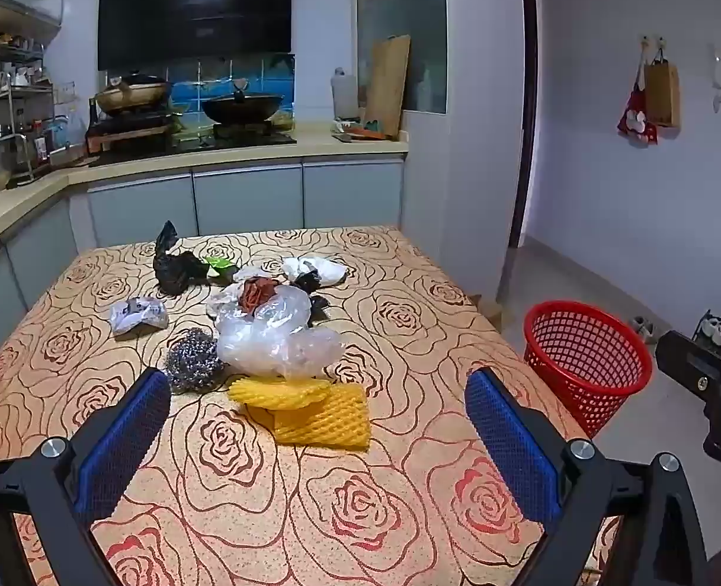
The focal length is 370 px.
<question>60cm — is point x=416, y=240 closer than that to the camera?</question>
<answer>No</answer>
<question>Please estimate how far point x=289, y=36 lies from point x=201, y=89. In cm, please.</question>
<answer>46.2cm</answer>
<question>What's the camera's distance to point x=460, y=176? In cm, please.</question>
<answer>106.9cm</answer>
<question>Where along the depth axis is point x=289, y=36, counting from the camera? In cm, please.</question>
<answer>126.4cm</answer>
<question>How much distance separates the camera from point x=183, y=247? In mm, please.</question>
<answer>604mm</answer>
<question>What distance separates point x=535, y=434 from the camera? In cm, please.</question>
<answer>7.8cm</answer>
